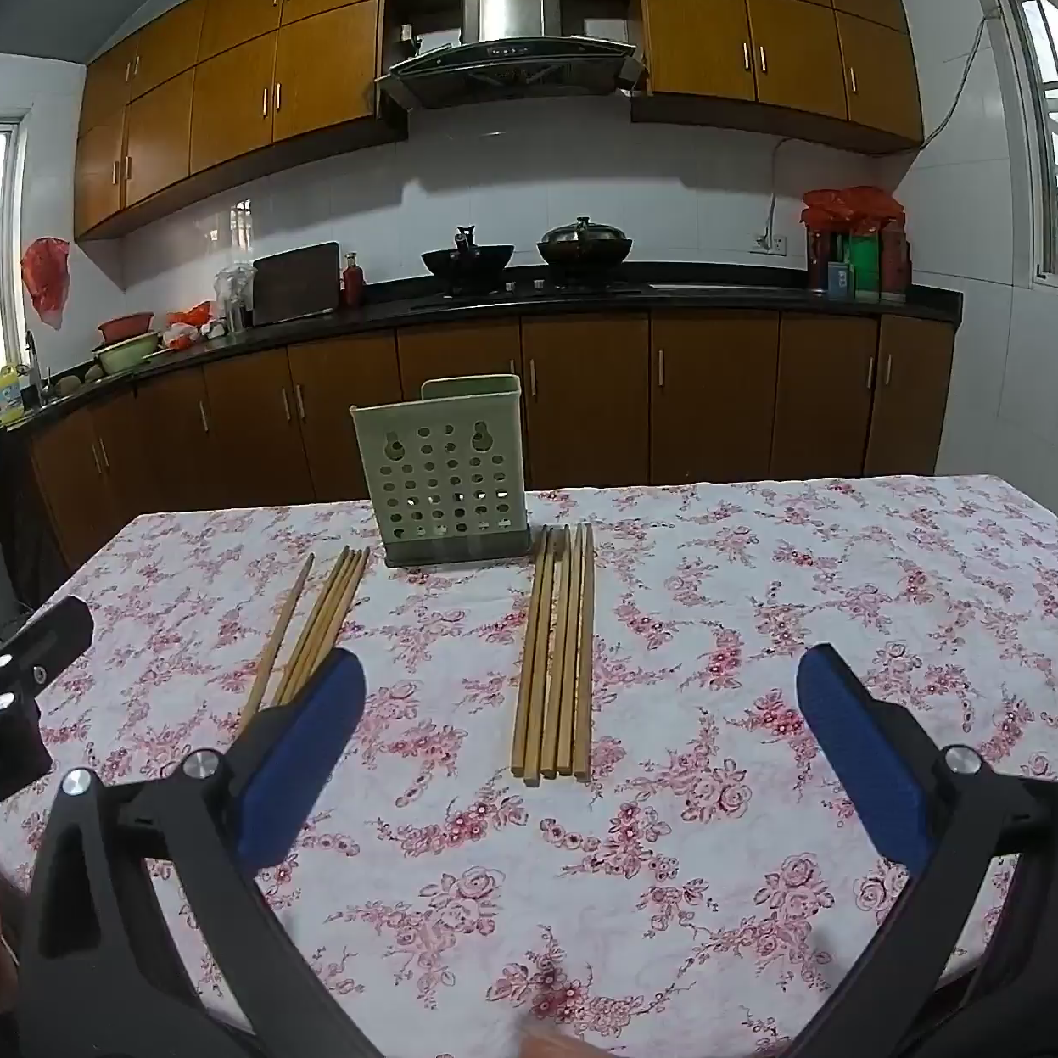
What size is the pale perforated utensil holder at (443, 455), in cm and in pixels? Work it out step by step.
Actual span ≈ 15.4 cm
Edge pixels: (433, 380), (450, 562)
Apparent span = sqrt((450 - 433)^2 + (562 - 380)^2) = 183 px
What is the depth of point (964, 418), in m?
1.49
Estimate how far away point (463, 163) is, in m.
1.65
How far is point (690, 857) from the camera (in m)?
0.19
